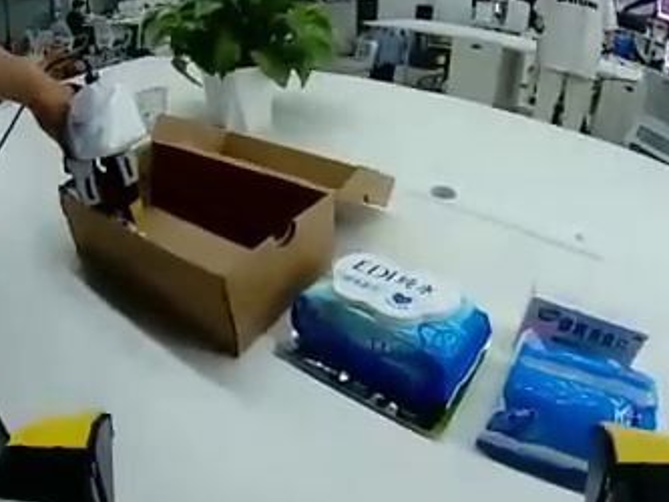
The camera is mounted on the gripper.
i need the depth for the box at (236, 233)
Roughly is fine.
494 millimeters

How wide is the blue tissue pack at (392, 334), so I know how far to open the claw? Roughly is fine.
145 millimeters

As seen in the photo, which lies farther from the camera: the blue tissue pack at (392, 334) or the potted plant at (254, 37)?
the potted plant

